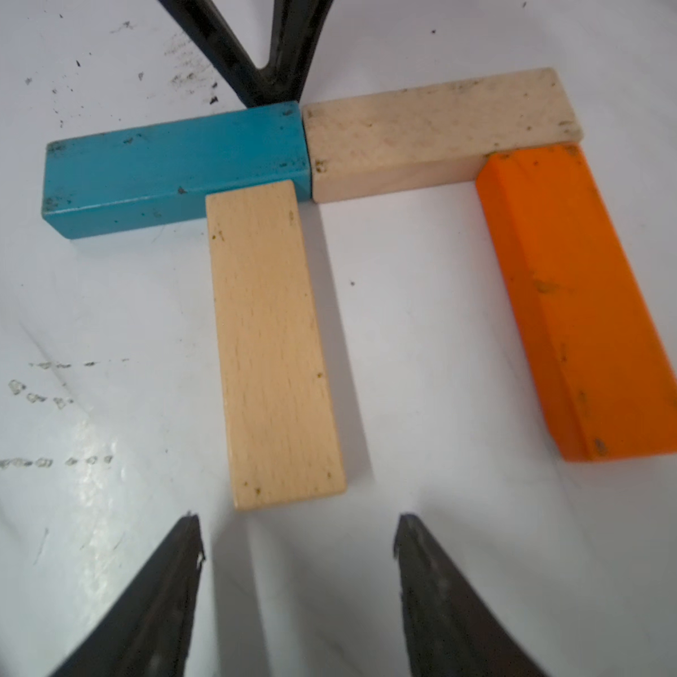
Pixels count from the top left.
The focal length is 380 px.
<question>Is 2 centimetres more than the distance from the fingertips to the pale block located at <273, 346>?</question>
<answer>no</answer>
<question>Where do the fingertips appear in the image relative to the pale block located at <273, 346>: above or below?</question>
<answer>below</answer>
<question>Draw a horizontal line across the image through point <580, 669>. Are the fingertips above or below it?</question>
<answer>above</answer>
